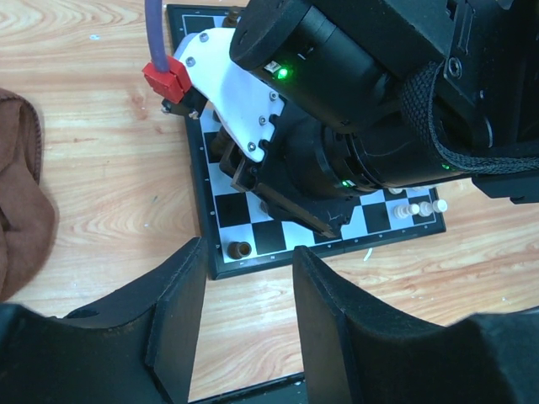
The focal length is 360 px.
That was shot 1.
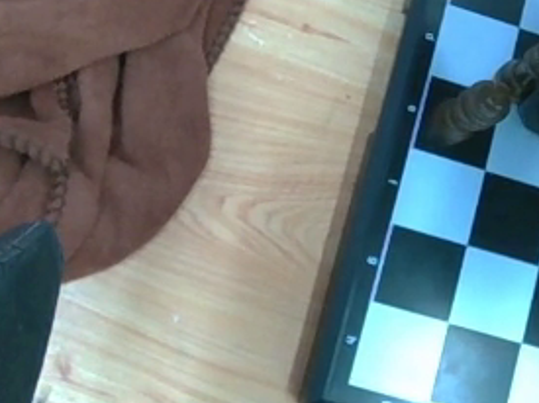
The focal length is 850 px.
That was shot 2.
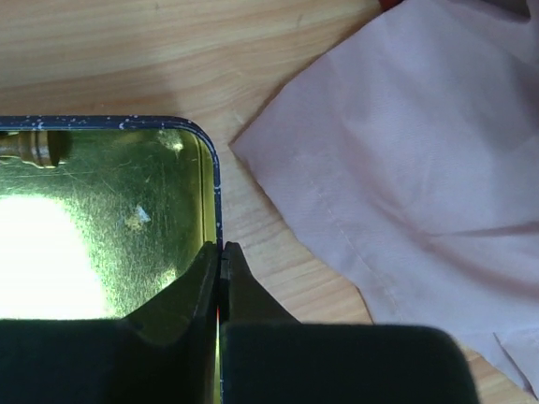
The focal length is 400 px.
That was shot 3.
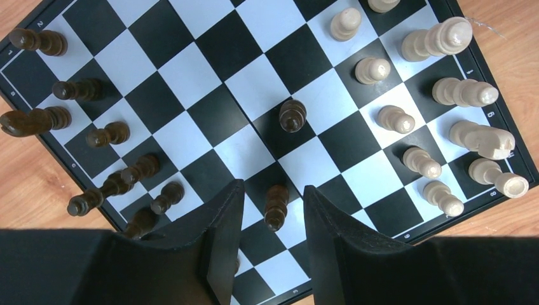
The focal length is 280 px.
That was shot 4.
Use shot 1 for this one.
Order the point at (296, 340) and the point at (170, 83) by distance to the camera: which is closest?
point at (170, 83)
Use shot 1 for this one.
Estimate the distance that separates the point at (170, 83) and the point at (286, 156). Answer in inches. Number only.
3.4
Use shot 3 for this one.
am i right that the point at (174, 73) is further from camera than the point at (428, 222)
Nope
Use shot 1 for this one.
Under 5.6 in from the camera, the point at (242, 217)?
Nope
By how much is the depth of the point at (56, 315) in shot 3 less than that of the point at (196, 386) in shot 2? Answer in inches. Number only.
6.5
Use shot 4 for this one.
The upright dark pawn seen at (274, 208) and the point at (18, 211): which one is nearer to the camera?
upright dark pawn seen at (274, 208)
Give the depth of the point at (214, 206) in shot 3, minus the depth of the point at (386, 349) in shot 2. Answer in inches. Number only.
-7.1
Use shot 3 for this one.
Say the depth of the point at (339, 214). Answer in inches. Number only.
6.6
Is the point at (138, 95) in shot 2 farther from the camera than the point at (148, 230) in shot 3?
Yep
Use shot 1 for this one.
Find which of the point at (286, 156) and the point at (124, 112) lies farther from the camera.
point at (124, 112)
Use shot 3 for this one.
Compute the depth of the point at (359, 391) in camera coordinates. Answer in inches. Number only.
1.2
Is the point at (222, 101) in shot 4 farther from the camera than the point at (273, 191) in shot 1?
Nope
